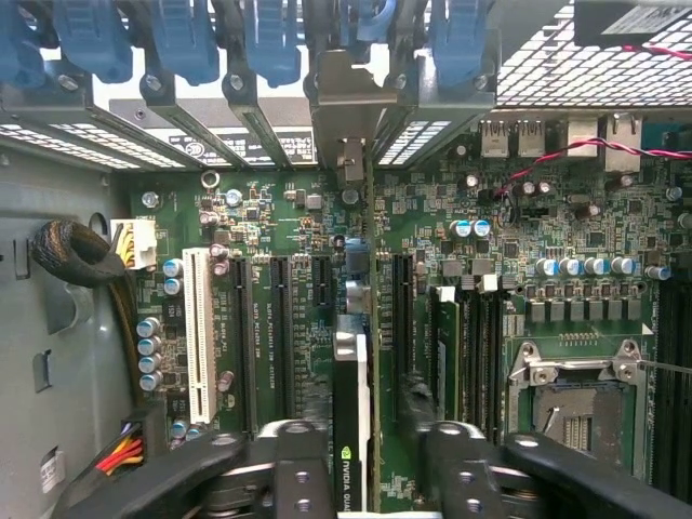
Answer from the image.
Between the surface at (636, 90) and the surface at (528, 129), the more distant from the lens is the surface at (528, 129).
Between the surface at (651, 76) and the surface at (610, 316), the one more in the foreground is the surface at (651, 76).
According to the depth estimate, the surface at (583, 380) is 0.226 m from the camera.
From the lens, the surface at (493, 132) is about 0.201 m away.
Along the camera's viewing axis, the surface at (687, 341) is 0.227 m out.
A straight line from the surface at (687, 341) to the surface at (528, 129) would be 0.146 m long.
